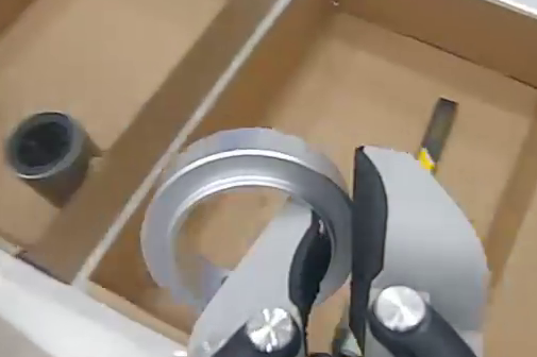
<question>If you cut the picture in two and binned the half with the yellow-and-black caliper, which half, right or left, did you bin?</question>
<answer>right</answer>
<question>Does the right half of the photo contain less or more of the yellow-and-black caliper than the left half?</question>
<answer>more</answer>
